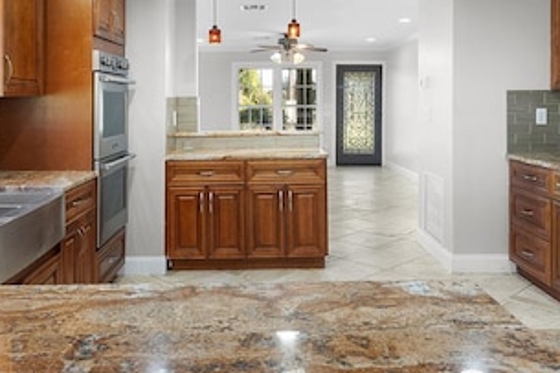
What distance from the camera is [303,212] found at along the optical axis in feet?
14.6

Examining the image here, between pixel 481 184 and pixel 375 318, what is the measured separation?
11.7ft

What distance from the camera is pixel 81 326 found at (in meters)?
1.06

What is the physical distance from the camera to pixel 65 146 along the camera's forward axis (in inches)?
138

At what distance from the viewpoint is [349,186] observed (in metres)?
8.72

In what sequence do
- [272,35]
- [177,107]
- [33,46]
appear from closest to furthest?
[33,46] < [177,107] < [272,35]

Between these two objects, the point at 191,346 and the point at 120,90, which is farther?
the point at 120,90

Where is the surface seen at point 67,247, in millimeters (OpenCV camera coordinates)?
(-1139, 311, 3033)

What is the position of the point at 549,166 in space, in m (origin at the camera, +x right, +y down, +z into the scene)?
(1.75, -0.15, 3.77)

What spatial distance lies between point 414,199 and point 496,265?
3.19 m

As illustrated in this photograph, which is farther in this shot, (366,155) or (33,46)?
(366,155)

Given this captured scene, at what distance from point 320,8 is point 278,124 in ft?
15.4

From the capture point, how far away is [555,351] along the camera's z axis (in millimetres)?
954

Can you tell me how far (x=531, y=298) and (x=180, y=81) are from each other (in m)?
3.21

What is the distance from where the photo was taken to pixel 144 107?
4.26 meters

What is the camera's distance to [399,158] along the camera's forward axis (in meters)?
10.5

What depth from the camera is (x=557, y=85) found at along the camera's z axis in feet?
13.9

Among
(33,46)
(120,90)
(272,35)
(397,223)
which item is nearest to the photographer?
(33,46)

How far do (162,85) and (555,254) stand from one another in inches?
117

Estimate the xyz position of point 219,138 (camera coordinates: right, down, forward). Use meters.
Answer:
(-0.52, -0.42, 4.75)

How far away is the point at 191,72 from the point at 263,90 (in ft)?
19.6

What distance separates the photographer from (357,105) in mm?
11055

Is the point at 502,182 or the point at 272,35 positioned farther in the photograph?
the point at 272,35
